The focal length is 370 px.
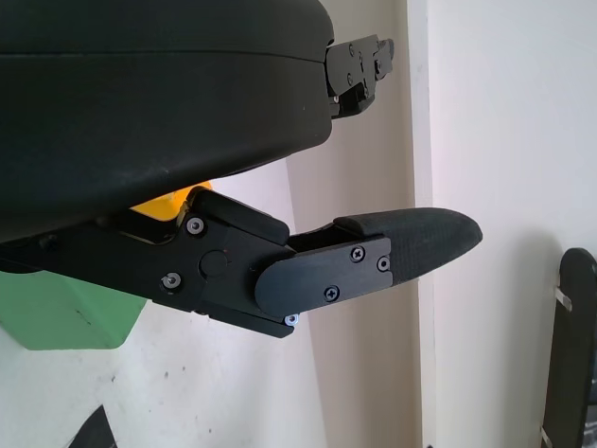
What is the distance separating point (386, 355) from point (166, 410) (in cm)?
50.8

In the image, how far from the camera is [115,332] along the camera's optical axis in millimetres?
156

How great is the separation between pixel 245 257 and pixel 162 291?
0.02 metres

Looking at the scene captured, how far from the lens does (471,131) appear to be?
2.008ft

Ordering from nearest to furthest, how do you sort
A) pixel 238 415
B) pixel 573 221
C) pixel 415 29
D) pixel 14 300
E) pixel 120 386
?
pixel 14 300 → pixel 120 386 → pixel 238 415 → pixel 415 29 → pixel 573 221

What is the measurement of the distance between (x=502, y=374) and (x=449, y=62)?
0.64m

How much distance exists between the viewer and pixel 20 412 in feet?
0.52

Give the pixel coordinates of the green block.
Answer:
(64,313)

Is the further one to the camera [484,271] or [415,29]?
[484,271]

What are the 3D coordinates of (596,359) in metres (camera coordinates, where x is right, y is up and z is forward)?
(0.516, -0.234, 0.639)

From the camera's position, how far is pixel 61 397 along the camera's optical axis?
0.18m

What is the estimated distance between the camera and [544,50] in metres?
0.58

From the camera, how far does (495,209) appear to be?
66.1cm

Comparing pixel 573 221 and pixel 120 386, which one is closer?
pixel 120 386

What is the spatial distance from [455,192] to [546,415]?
55.4 cm

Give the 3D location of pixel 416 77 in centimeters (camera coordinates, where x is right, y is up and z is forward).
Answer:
(16.4, 20.3, 51.0)

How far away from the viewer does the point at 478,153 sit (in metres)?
0.62

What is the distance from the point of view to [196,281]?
81 millimetres
